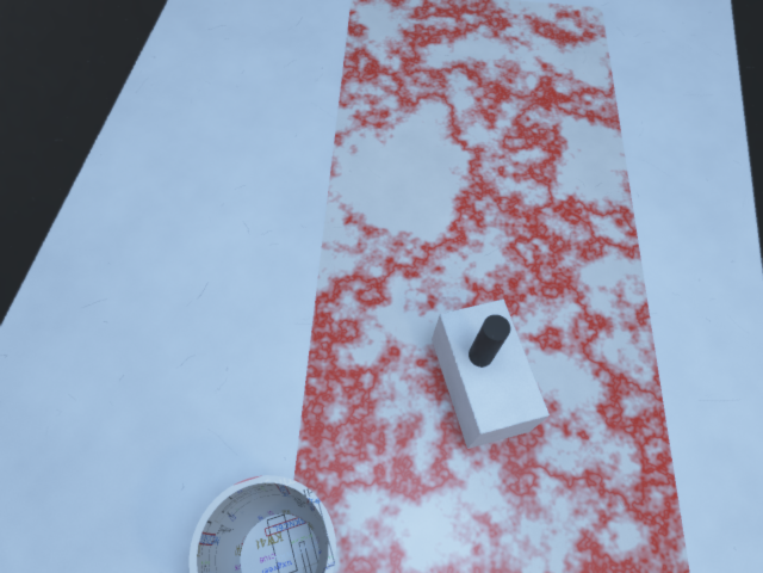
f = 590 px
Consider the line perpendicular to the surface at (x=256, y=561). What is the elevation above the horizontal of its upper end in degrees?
90°

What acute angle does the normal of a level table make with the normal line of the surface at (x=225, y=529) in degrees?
83°

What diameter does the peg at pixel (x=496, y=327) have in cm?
1.4 centimetres

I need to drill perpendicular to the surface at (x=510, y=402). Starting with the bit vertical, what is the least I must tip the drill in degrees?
0°

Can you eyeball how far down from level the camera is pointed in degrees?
64°

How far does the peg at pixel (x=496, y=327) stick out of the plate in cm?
4.3 centimetres

